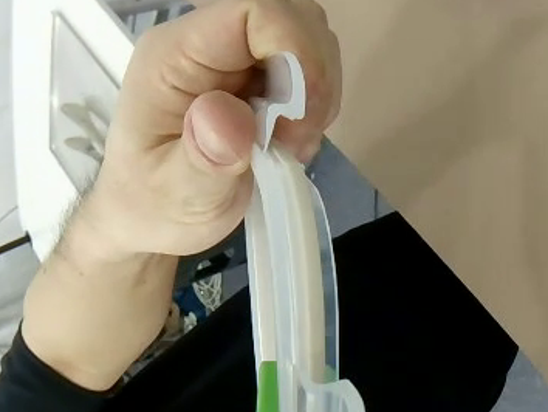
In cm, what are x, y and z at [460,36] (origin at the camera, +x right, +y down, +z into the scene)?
(15.7, -14.6, 44.5)

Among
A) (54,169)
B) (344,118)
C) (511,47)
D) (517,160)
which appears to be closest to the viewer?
(511,47)

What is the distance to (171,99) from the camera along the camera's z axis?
0.672 ft

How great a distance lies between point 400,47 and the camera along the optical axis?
49.3 cm

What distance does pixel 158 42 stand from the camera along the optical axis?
0.666 feet

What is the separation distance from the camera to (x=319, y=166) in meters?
1.990

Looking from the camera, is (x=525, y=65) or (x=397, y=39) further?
(x=397, y=39)

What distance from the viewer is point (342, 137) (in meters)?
0.587

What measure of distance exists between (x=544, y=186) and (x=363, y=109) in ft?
0.649

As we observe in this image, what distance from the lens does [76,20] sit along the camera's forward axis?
947 millimetres

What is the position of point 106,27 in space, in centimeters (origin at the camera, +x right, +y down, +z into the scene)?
(-27.9, -30.0, 87.8)

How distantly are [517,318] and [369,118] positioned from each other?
246 mm

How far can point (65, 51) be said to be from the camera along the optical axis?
1025 millimetres

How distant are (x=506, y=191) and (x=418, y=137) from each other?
0.100 metres

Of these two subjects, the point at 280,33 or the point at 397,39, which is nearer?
the point at 280,33

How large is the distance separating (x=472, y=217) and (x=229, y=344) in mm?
276

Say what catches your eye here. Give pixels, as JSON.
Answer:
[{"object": "lid", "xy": [291, 332]}]

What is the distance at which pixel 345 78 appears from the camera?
55.4cm
